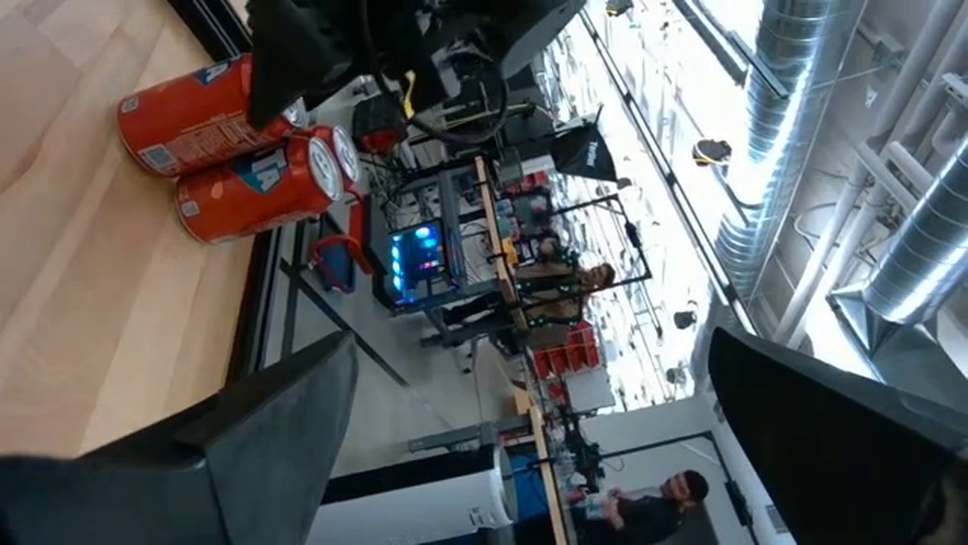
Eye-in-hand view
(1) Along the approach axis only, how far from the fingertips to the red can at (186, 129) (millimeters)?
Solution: about 276 millimeters
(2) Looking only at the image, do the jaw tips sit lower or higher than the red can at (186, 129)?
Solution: lower
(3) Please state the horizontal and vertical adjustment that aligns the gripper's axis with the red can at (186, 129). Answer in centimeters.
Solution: 22.6 centimeters left and 2.6 centimeters up
